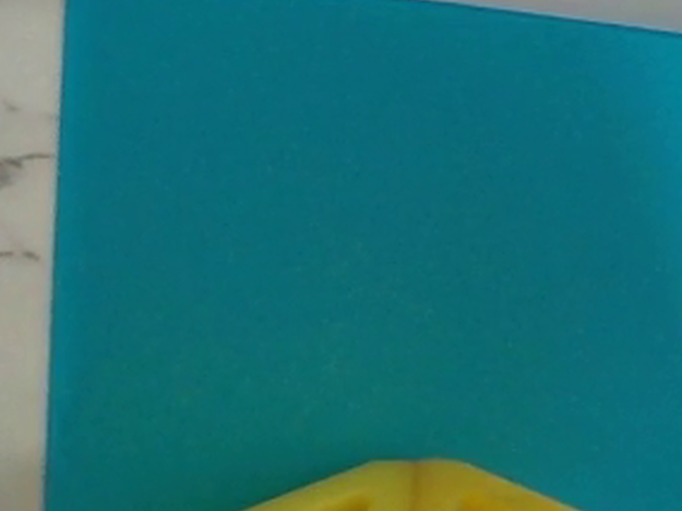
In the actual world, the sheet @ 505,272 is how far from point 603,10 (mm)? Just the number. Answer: 26
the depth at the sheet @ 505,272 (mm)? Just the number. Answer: 85
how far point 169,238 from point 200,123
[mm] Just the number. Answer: 9
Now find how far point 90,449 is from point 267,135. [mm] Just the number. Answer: 29
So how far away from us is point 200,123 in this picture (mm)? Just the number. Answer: 70
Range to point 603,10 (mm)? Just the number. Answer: 84
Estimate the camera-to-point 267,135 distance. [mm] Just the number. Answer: 72
